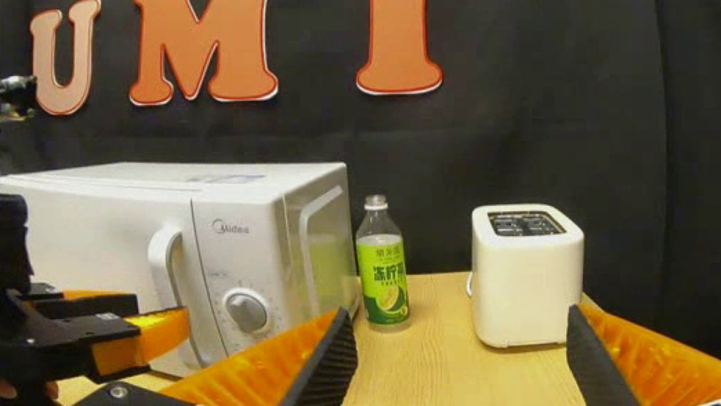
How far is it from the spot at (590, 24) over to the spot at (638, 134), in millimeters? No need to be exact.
264 mm.

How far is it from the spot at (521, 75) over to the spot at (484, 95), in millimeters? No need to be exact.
84 mm.

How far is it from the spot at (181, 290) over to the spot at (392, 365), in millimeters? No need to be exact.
261 mm.

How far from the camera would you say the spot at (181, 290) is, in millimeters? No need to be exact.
401 mm.

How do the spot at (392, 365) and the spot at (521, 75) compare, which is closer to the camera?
The spot at (392, 365).

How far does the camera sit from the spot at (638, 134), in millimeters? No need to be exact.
704 mm.

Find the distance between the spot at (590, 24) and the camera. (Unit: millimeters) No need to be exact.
678 mm.

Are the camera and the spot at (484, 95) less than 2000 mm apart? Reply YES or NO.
YES.

